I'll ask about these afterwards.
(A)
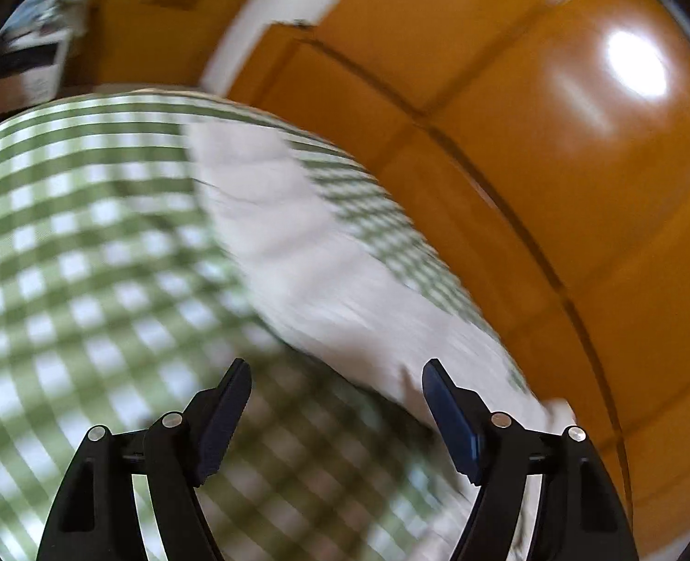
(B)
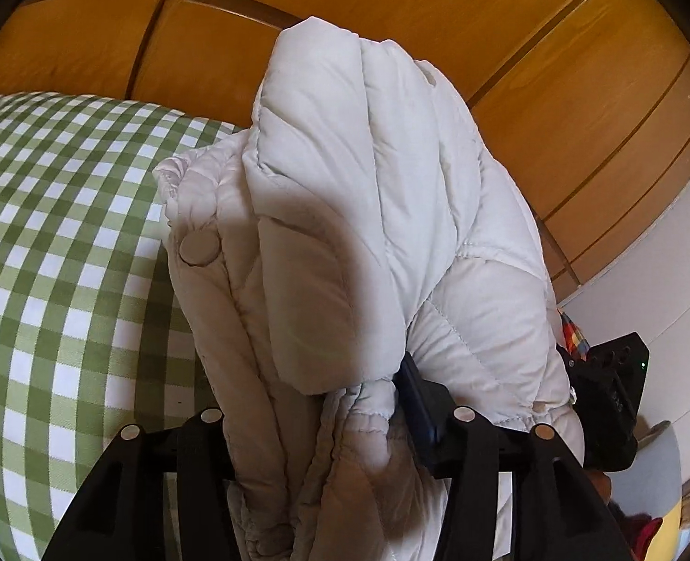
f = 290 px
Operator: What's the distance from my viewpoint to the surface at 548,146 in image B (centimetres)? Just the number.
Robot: 40.1
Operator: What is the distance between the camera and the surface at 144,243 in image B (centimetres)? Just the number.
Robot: 13.3
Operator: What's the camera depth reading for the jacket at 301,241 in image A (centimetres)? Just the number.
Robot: 22.5
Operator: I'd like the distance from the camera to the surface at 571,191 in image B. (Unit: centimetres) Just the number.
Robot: 50.2
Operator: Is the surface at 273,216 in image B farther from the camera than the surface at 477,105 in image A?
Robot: no
